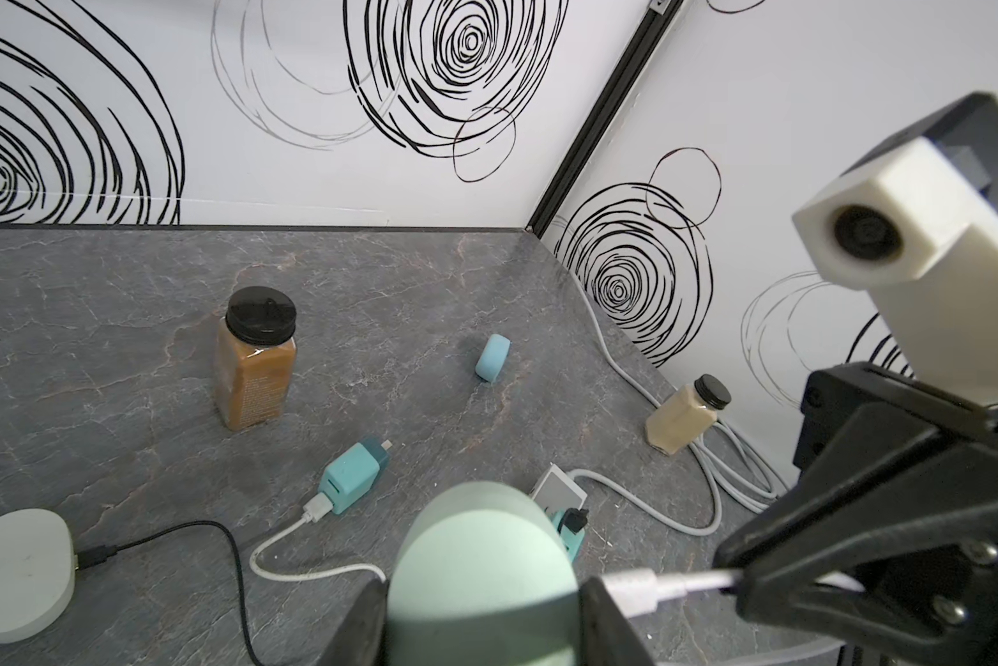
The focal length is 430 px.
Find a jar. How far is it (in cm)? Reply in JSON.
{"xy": [257, 349], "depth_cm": 29.1}
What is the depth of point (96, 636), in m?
0.23
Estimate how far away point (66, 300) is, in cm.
34.6
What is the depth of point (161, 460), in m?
0.30
